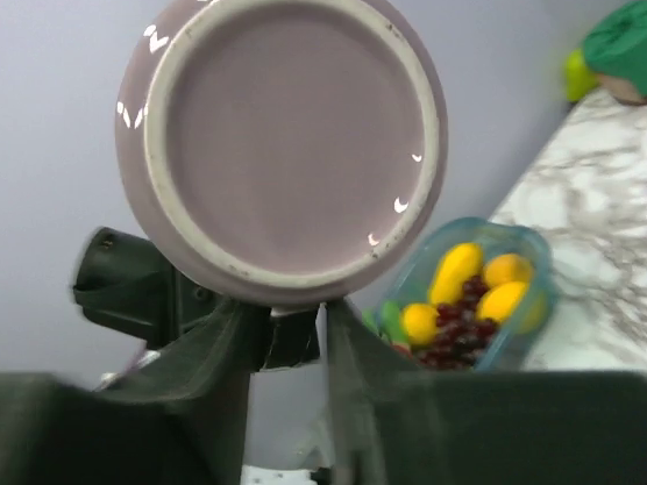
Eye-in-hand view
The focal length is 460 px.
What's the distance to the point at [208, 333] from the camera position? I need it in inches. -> 4.0 in.
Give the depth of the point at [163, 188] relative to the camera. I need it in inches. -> 3.9 in.
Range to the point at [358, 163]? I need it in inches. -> 4.3 in.
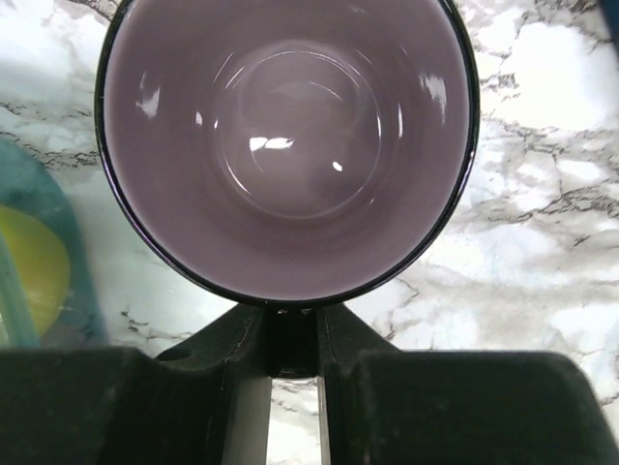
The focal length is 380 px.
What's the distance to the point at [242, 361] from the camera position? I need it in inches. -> 2.8 in.
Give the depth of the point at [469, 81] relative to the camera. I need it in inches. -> 3.5 in.
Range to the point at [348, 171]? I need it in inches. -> 5.6 in.
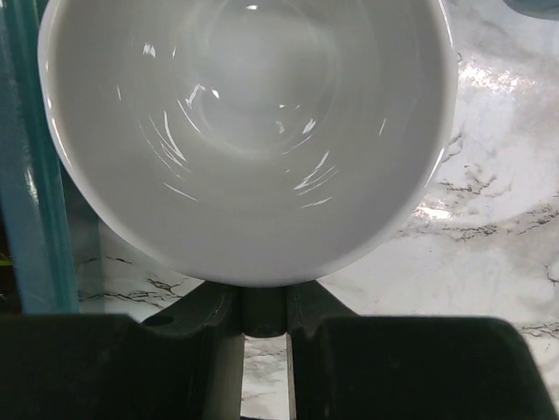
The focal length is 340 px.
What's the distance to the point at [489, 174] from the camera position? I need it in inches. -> 7.0 in.
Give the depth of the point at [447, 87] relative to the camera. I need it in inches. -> 3.2 in.
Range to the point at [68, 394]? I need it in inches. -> 1.2 in.
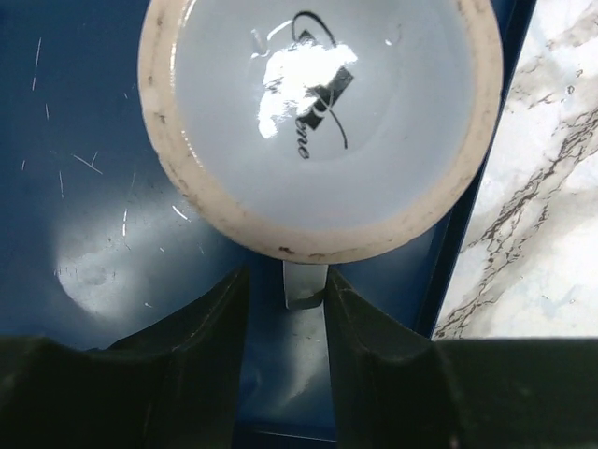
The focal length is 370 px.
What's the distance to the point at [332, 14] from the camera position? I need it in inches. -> 2.9 in.
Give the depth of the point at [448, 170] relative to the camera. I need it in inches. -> 3.1 in.
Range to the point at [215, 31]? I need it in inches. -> 2.8 in.
